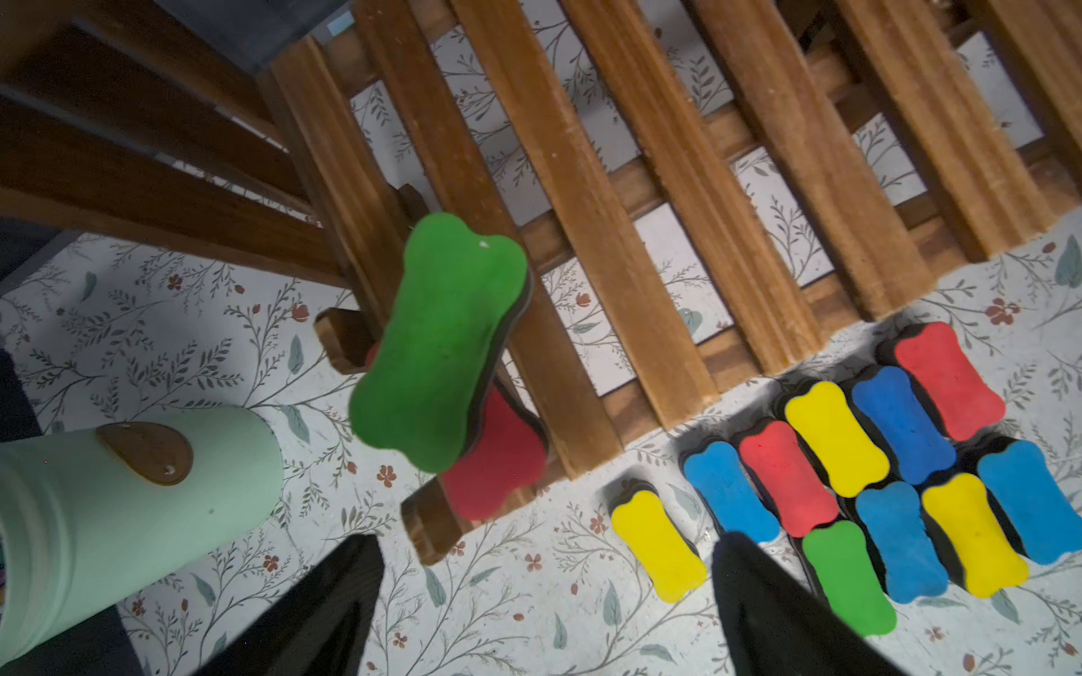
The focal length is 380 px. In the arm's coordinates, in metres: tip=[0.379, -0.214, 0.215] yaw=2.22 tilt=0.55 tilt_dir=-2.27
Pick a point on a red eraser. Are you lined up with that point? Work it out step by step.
Red eraser: at (499, 461)
Going straight down, the gripper lands at: (560, 482)
Gap right in the image ≈ -0.018 m
Gap up in the image ≈ 0.013 m
Image right, in the arm's axes = (cos(yaw), sin(yaw)) = (cos(2.22), sin(2.22)) = (-0.605, 0.797)
Image up, in the arm's axes = (-sin(yaw), cos(yaw)) = (-0.797, -0.605)
Move = gap right * image right + gap up * image up = -0.018 * (-0.605, 0.797) + 0.013 * (-0.797, -0.605) = (0.001, -0.022) m
New position = tip + move = (0.379, -0.214) + (0.001, -0.022) = (0.380, -0.236) m
Distance to move = sqrt(0.001^2 + (-0.022)^2) = 0.022 m
Lined up (within 0.02 m)? 0.022 >= 0.02, so no
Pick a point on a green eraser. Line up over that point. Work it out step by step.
Green eraser: at (438, 345)
Going straight down, the gripper lands at: (560, 482)
Gap right in the image ≈ -0.031 m
Gap up in the image ≈ 0.049 m
Image right, in the arm's axes = (cos(yaw), sin(yaw)) = (cos(2.22), sin(2.22)) = (-0.605, 0.797)
Image up, in the arm's axes = (-sin(yaw), cos(yaw)) = (-0.797, -0.605)
Move = gap right * image right + gap up * image up = -0.031 * (-0.605, 0.797) + 0.049 * (-0.797, -0.605) = (-0.020, -0.054) m
New position = tip + move = (0.379, -0.214) + (-0.020, -0.054) = (0.359, -0.268) m
Distance to move = sqrt((-0.020)^2 + (-0.054)^2) = 0.058 m
Lined up already (within 0.02 m)? 0.058 >= 0.02, so no
